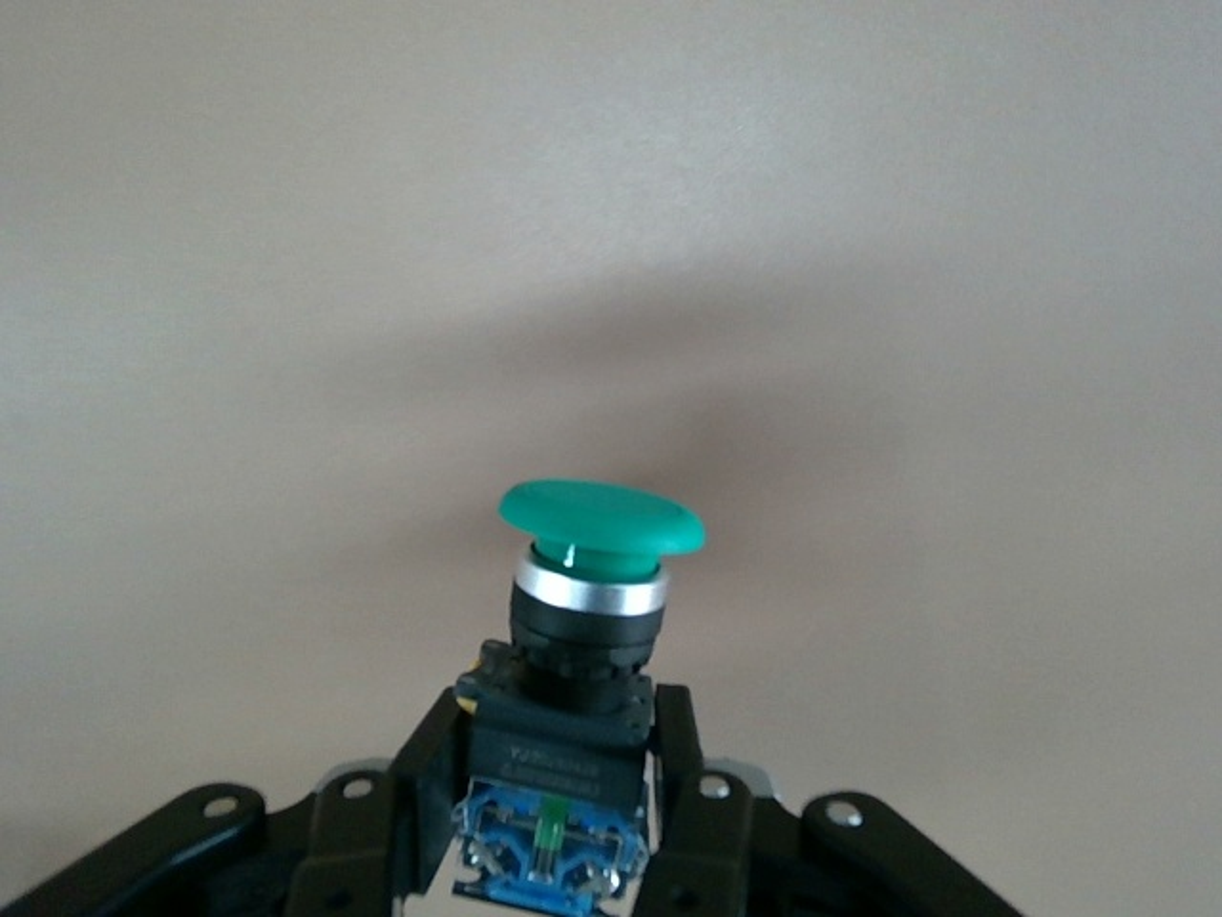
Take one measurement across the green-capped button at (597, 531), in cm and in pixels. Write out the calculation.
Real span ≈ 3.8 cm
Endpoints: (506, 520), (701, 544)
Apparent span = √((701 - 506)² + (544 - 520)²) = 196 px
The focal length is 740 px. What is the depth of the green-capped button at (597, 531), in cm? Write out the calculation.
Depth = focal length × real span / apparent span = 740 × 3.8 / 196 = 14.3 cm
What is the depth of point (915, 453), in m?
0.329
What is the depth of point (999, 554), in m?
0.341
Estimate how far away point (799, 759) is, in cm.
37.3
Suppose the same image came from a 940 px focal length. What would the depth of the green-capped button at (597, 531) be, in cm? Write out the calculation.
Depth = focal length × real span / apparent span = 940 × 3.8 / 196 = 18.2 cm
